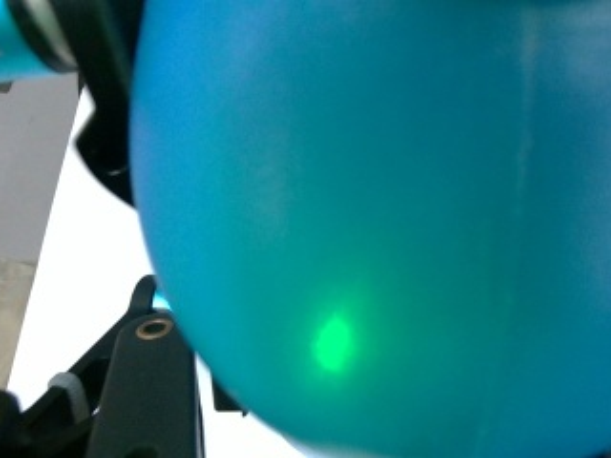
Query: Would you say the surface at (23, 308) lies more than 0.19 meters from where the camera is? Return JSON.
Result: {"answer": true}
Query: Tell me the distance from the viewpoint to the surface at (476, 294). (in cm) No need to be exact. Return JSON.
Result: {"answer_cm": 5}
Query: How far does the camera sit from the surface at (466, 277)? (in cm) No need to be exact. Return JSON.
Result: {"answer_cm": 5}
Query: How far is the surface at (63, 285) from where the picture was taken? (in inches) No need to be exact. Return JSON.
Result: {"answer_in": 10}
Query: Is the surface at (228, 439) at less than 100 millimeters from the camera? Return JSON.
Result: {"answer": false}
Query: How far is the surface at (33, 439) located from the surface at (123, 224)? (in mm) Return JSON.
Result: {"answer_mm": 246}
